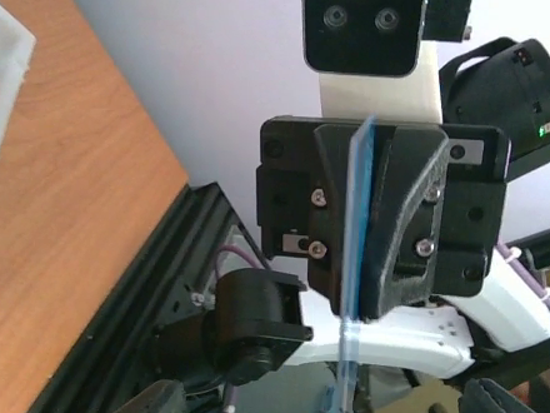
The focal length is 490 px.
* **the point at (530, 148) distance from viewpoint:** 25.2cm
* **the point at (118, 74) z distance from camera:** 61.0cm
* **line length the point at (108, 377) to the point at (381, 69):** 34.2cm
